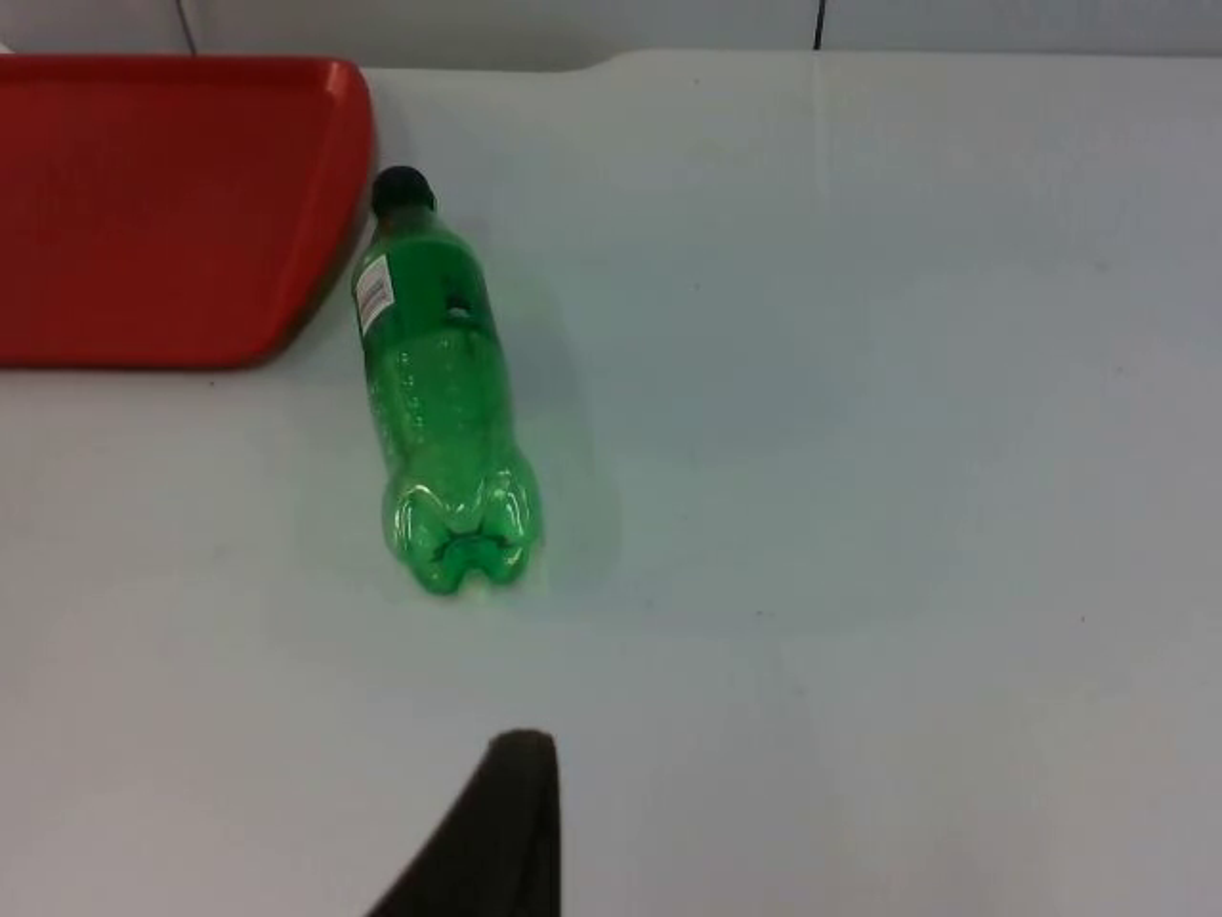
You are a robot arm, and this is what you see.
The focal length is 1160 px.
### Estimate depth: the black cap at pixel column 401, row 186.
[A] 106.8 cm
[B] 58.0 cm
B

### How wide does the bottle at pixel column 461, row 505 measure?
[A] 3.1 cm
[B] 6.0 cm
B

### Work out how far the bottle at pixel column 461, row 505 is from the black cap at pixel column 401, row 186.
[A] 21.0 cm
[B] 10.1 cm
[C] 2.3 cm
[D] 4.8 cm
A

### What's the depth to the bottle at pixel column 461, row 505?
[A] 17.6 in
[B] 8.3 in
A

